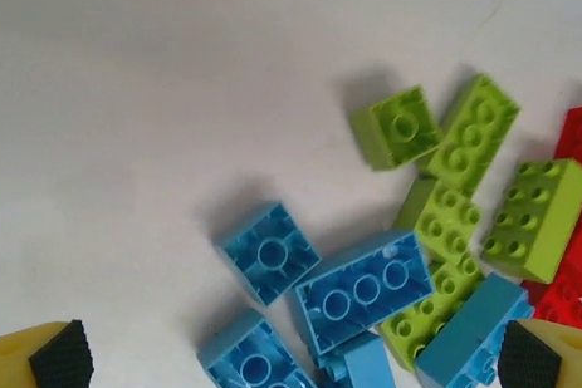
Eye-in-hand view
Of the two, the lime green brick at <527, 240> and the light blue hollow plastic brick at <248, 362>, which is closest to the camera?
The light blue hollow plastic brick is nearer.
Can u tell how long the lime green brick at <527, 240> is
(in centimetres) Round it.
It comes to about 6 cm.
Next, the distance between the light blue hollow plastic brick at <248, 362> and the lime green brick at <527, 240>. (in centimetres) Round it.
Approximately 15 cm.
